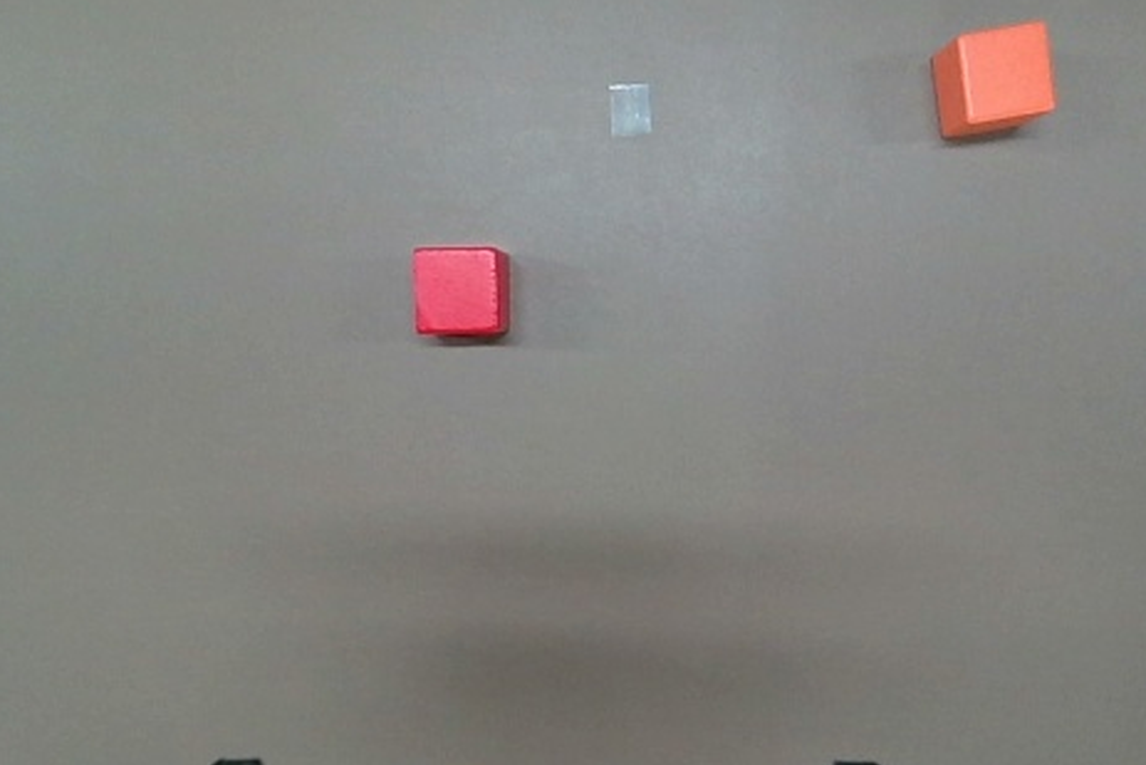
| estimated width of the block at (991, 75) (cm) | 6.0 |
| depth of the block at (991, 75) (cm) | 53.0 |
